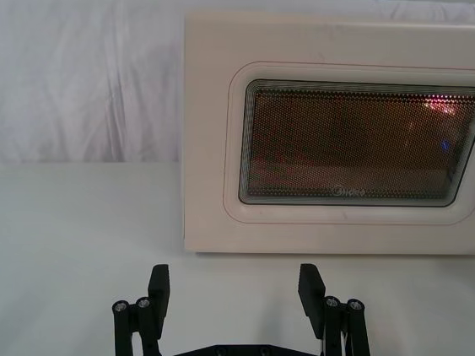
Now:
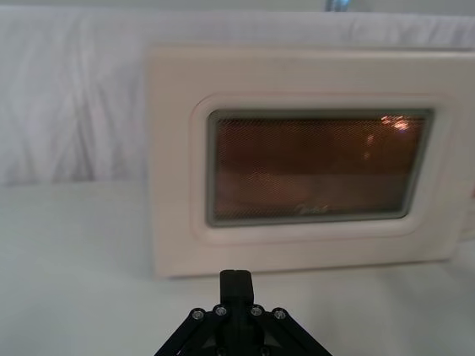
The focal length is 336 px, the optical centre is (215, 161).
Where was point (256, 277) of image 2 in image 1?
[287, 259]
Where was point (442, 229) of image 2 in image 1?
out of view
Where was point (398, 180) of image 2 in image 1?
[445, 165]
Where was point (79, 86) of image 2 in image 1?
[113, 67]
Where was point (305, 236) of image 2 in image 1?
[341, 220]
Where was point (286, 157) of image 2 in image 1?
[326, 133]
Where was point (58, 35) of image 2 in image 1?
[95, 15]
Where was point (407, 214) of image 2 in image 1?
[452, 203]
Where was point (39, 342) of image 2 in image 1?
[68, 307]
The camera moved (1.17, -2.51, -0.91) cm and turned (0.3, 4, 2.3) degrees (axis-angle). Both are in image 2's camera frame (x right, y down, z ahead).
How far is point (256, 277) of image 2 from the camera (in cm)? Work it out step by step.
In image 1: (287, 259)
Lens distortion: small
Without the rotation = (287, 259) rotated by (-0.3, -4, -2.3) degrees = (267, 257)
Parallax in y = 257 − 277 = -20 px
Pixels from centre = 257 − 161 = 96 px
Depth = (focal length × move down − pixels from centre × move ahead) / parallax = (336 × (-2.51) − 96 × (-0.91)) / (-20) = (-843.36 − (-87.36)) / (-20) = -756 / (-20) = 37.8 cm
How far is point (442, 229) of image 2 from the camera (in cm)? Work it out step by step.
In image 1: out of view, so can't triangulate
Estimated depth ≈ 40.6 cm
